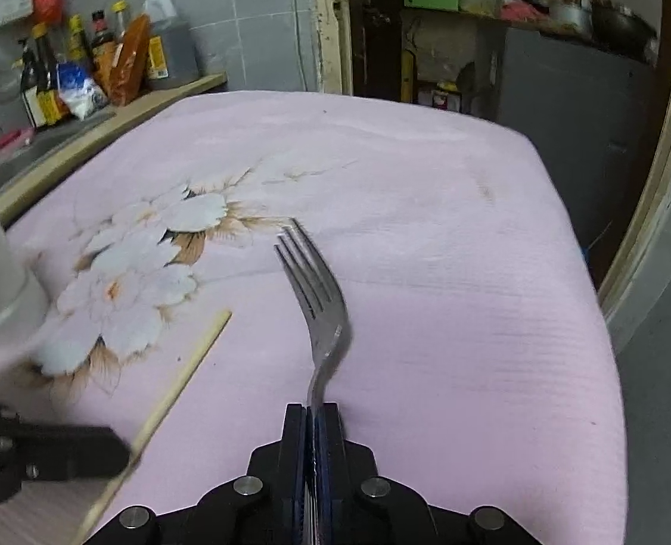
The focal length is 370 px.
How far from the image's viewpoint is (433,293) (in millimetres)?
164

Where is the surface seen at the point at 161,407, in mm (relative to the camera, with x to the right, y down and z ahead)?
(-69, 52, 127)

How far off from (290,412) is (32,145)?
88.7 cm

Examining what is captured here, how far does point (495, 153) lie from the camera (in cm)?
29.5

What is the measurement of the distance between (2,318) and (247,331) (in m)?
0.149

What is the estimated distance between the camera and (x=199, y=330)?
0.157 meters

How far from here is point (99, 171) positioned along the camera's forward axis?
1.047 feet

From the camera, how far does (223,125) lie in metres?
0.352

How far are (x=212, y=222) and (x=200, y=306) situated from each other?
0.073m

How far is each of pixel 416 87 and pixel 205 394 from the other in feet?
5.928

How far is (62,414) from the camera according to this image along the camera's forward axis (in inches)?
4.73

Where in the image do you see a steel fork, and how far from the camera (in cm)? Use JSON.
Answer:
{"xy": [316, 292], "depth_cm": 16.7}

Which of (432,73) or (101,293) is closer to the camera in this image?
(101,293)

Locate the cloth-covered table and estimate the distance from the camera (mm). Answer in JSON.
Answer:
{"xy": [521, 339], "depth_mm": 140}

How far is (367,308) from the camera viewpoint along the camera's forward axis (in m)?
0.160

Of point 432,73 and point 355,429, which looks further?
point 432,73

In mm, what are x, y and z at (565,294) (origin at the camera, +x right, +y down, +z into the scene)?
(115, 7, 158)

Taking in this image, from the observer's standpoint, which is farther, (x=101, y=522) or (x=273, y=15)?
(x=273, y=15)

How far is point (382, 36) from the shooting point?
3.667ft

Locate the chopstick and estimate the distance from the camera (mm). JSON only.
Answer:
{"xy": [189, 366], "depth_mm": 142}
